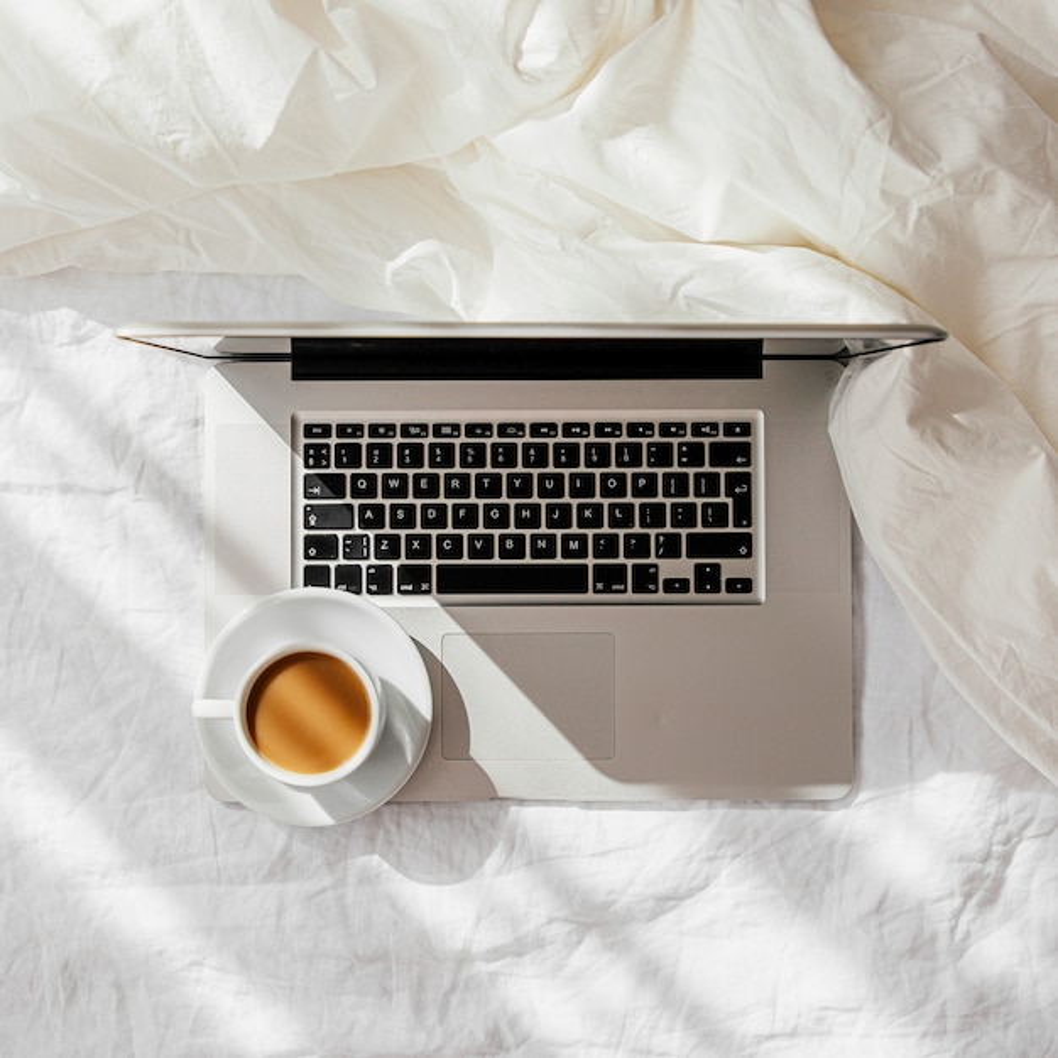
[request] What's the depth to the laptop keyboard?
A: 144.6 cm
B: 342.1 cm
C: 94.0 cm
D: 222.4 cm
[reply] C: 94.0 cm
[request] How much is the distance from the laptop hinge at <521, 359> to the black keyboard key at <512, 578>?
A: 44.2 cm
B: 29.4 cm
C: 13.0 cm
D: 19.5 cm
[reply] C: 13.0 cm
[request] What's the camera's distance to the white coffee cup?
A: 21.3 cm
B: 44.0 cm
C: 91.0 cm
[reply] C: 91.0 cm
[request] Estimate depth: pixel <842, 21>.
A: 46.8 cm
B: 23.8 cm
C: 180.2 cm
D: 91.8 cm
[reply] D: 91.8 cm
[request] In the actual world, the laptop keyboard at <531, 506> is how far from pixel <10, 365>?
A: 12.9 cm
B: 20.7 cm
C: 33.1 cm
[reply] C: 33.1 cm
